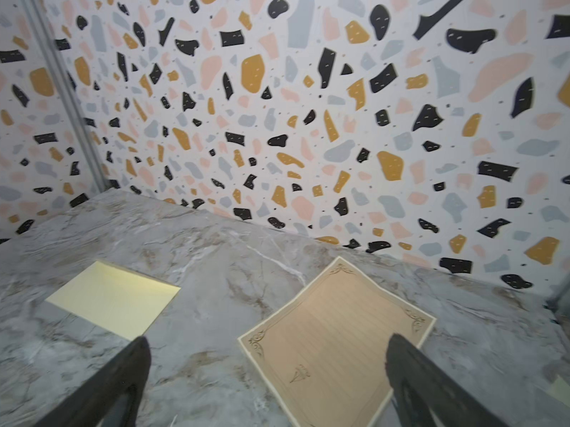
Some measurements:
Work out how far the spot at (183, 182) is from the spot at (173, 138). (in m) Round it. Answer: around 0.12 m
What distance separates the spot at (29, 78) from the camera (m)? Round it. Answer: around 0.58 m
Please compute the straight-line distance between the spot at (30, 357) and the spot at (437, 342). (in m) Round it. Answer: around 0.62 m
Along the viewing direction, how far away is the spot at (173, 138) (m)? Round it. Answer: around 0.62 m
Please determine how far apart the spot at (335, 408) and the spot at (333, 95) are. (in m) Round it. Answer: around 0.46 m
